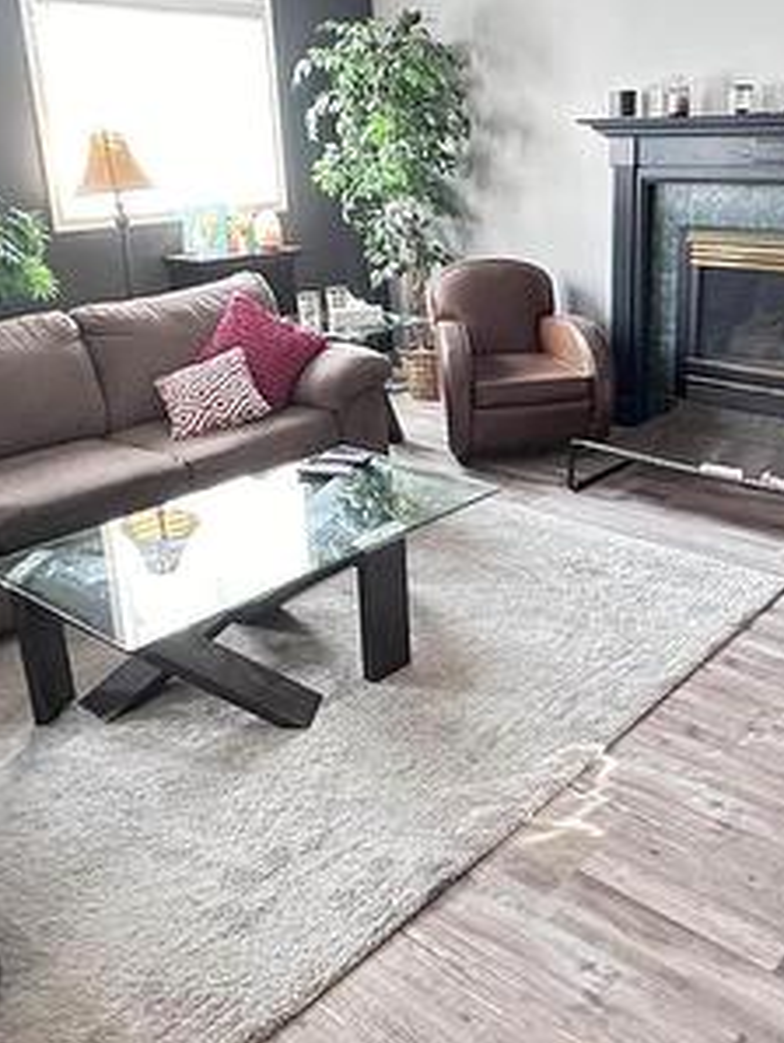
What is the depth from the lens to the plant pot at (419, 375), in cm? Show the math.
Opposite edges: (420, 348), (420, 400)
Physical span parallel to the image plane ≈ 28.8 cm
Span in pixels = 400 - 348 = 52 px
Focal length ≈ 950 px
Distance = focal length · physical span / span in pixels = 950 · 28.8 / 52 = 526.2 cm
